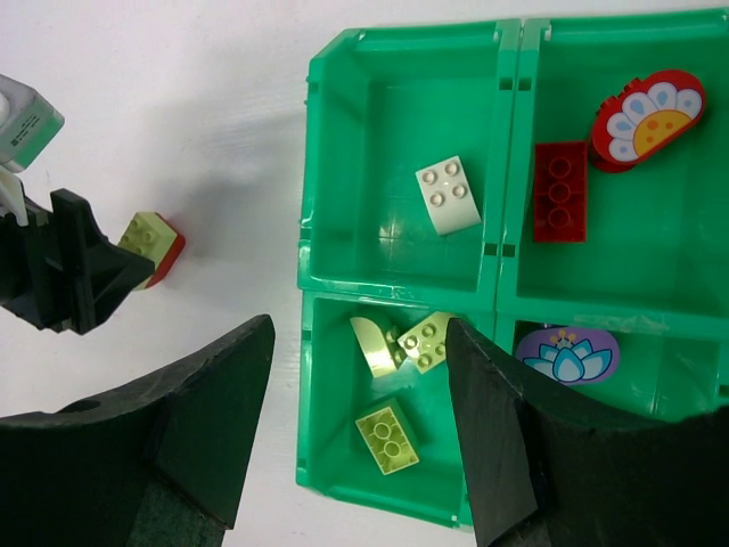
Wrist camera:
Q1. To push the red brick located at (x=171, y=256) off the farther of the photo's left and right edges, which side of it do I poke, left or right?
a: left b: right
A1. a: left

Q2. If this image is rotated 90 degrees clockwise, would the red brick located at (x=171, y=256) end up above or below the gripper?
a: above b: below
A2. a: above

